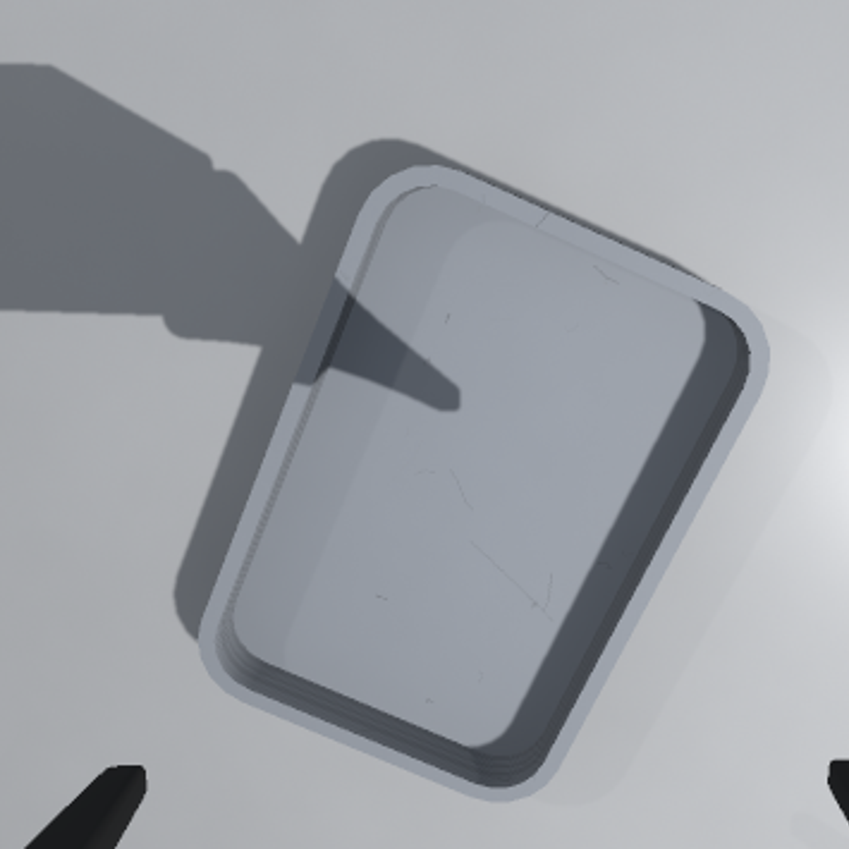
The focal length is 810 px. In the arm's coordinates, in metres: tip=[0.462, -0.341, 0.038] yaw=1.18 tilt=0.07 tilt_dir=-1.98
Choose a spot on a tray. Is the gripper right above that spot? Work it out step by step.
Tray: at (477, 484)
Where the gripper would land: (513, 517)
Gap right in the image ≈ -0.009 m
Gap up in the image ≈ 0.008 m
Image right, in the arm's axes = (cos(yaw), sin(yaw)) = (cos(1.18), sin(1.18)) = (0.381, 0.925)
Image up, in the arm's axes = (-sin(yaw), cos(yaw)) = (-0.925, 0.381)
Move = gap right * image right + gap up * image up = -0.009 * (0.381, 0.925) + 0.008 * (-0.925, 0.381) = (-0.011, -0.005) m
Target = tip + move = (0.462, -0.341) + (-0.011, -0.005) = (0.451, -0.346) m
Distance to move = sqrt((-0.011)^2 + (-0.005)^2) = 0.012 m
Lined up (within 0.02 m)? 0.012 < 0.02, so yes
